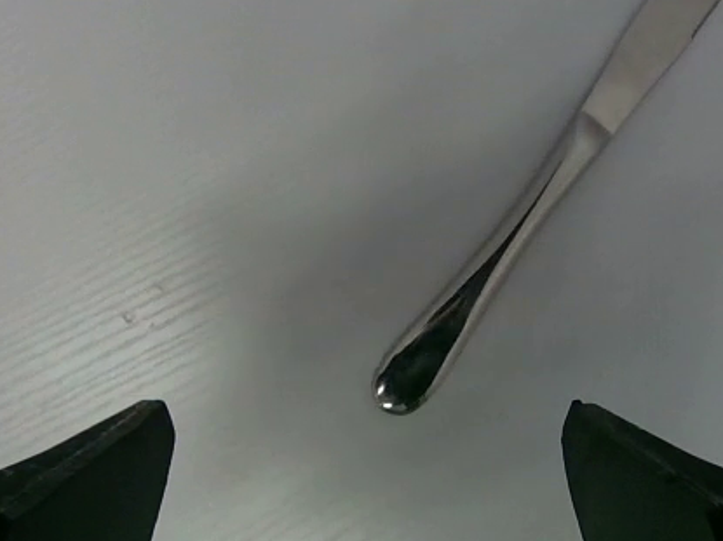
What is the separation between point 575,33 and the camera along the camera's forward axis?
190 millimetres

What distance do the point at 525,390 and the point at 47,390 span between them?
138 millimetres

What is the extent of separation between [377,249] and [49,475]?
0.373 feet

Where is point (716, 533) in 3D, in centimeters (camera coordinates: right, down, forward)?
(4.3, 3.2, 8.0)

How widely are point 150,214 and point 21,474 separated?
0.340ft

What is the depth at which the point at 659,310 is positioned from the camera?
0.198 m

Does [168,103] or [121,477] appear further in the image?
[168,103]

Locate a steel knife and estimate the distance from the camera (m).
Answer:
[563, 169], 0.192 m

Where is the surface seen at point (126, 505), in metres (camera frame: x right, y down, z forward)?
(-0.043, 0.043, 0.121)

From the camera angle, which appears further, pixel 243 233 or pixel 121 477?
pixel 243 233

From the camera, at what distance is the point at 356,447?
19.8 cm

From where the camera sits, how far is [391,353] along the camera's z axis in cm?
19.6

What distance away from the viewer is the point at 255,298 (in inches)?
7.63

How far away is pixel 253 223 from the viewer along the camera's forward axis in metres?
0.192

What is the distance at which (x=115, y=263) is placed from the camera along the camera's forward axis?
0.192 meters

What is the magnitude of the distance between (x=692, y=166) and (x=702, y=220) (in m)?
0.016

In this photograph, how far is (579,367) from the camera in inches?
7.82

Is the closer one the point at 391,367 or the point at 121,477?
the point at 121,477
